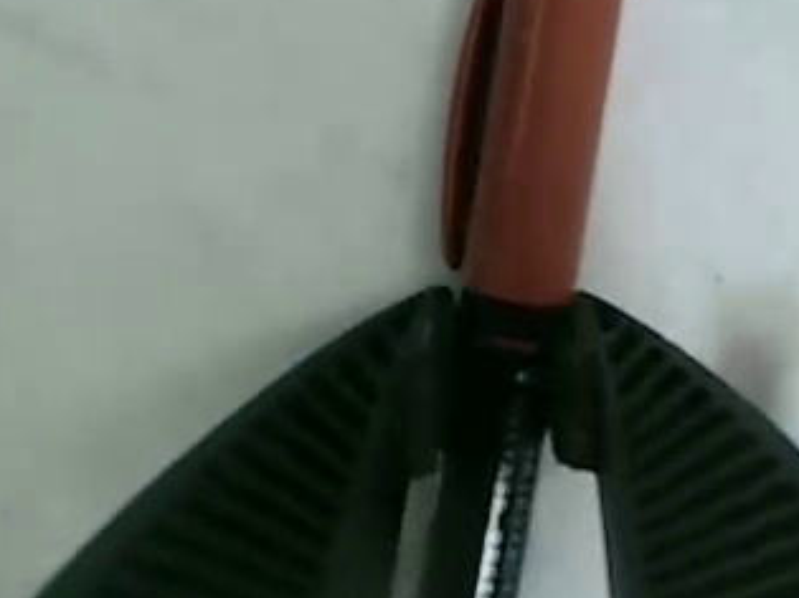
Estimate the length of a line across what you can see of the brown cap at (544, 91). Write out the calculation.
True span ≈ 1.7 cm
Opposite edges: (458, 78), (603, 101)
Span in the image = √((603 - 458)² + (101 - 78)²) = 147 px
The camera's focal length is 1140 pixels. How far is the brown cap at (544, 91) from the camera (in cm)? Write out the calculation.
Depth = focal length × true span / span in the image = 1140 × 1.7 / 147 = 13.2 cm
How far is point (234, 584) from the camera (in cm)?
9.0
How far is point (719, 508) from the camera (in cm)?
9.7
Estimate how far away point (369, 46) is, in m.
0.132
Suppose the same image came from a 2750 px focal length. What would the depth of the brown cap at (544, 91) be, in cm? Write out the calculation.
Depth = focal length × true span / span in the image = 2750 × 1.7 / 147 = 31.8 cm
